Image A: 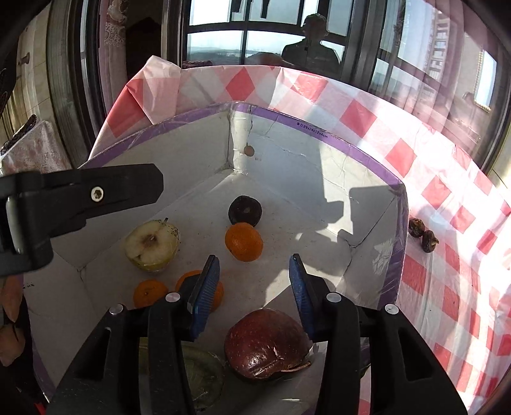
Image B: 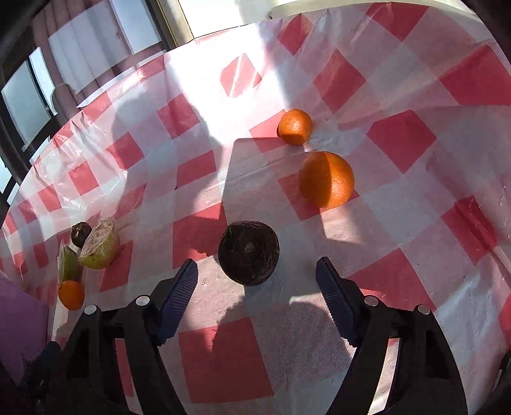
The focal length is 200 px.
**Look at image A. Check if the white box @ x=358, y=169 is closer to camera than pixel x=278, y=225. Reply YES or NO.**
YES

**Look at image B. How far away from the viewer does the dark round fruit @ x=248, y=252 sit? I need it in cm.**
11.9 cm

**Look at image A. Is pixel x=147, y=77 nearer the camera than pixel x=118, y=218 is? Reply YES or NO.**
YES

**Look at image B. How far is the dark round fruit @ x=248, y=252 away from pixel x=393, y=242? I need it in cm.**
10.3 cm

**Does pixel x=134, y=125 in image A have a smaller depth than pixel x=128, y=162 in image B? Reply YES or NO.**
YES

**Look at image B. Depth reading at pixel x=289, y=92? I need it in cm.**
22.4 cm

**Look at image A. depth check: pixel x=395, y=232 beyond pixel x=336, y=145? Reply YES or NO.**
NO

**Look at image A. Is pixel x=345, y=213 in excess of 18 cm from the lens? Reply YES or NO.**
YES

